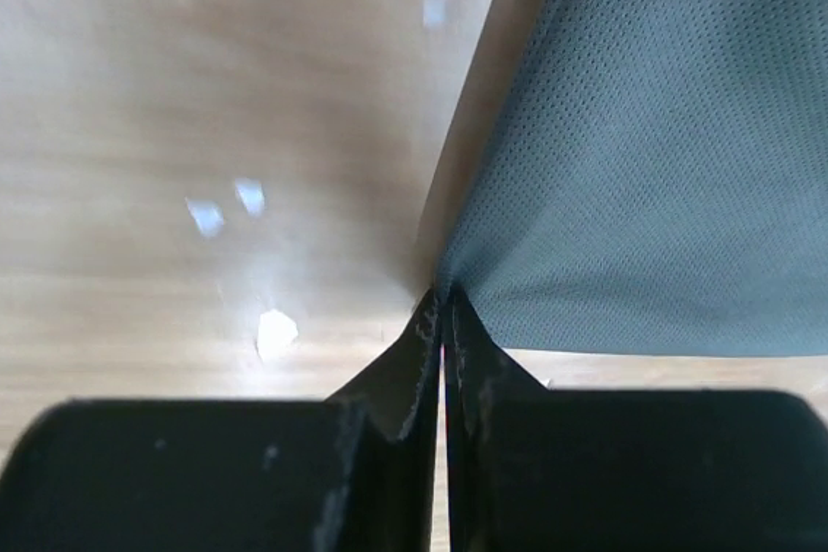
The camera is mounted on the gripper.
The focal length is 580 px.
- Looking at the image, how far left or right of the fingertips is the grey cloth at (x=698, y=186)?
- right 0.062 m
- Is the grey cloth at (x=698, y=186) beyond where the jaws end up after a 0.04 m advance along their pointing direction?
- no
